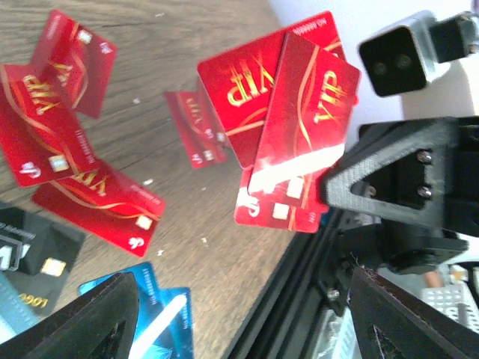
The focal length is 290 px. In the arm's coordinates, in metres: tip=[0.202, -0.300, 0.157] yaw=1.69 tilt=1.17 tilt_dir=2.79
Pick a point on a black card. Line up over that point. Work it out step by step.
Black card: pixel (49, 252)
Where the gripper would land: (75, 318)
Gap right in the picture ≈ -0.026 m
Gap up in the picture ≈ 0.036 m
Picture right, in the arm's axes = (cos(yaw), sin(yaw)) = (cos(1.69), sin(1.69)) = (-0.119, 0.993)
Picture up, in the arm's axes = (-sin(yaw), cos(yaw)) = (-0.993, -0.119)
Move = gap right × picture right + gap up × picture up = -0.026 × (-0.119, 0.993) + 0.036 × (-0.993, -0.119) = (-0.033, -0.030) m
Goal = tip + move = (0.202, -0.300) + (-0.033, -0.030) = (0.169, -0.330) m
Distance to move = √((-0.033)² + (-0.030)²) = 0.045 m
Lined up to begin with (within 0.02 m)? 0.045 ≥ 0.02, so no
